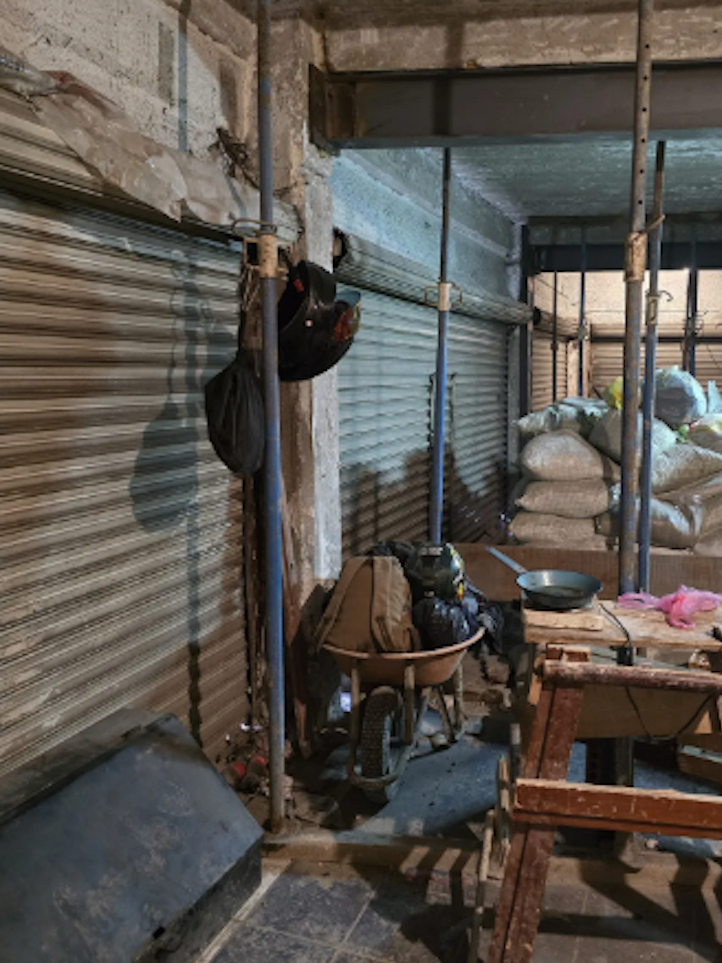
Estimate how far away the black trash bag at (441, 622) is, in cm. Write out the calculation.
Edges: (413, 623), (475, 623)
True span ~ 32.3 cm
Span in the image = 475 - 413 = 62 px
Focal length ~ 720 px
Depth = focal length * true span / span in the image = 720 * 32.3 / 62 = 375.1 cm
